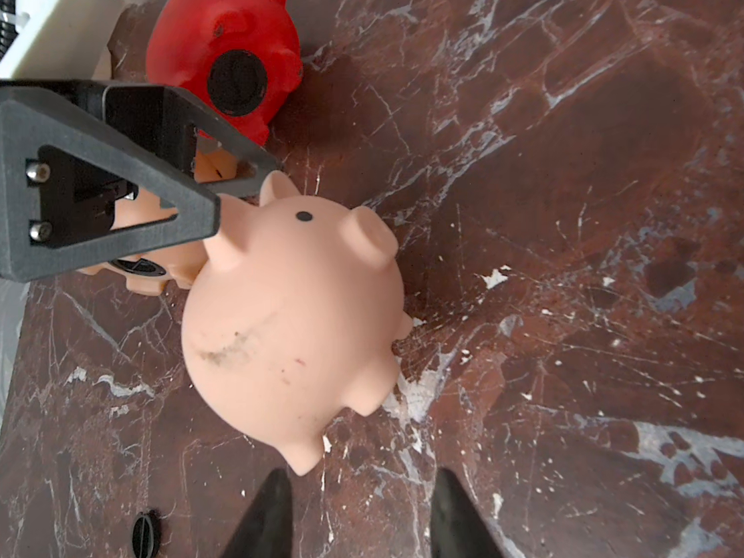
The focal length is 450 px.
Q1. how far to strafe and how far to raise or lower to aim at the red piggy bank near <216, 27>
Tell me briefly.
A1. Roughly 9.2 cm left and 6.7 cm up.

Q2. I want to know the distance between the gripper fingertips and the peach piggy bank near <291, 325>. Tell me briefly.
A2. The gap is 9.1 cm.

Q3. How far forward of the tool tip is the red piggy bank near <216, 27>, along the tool axis? Tell me briefly.
A3. Approximately 24.8 cm.

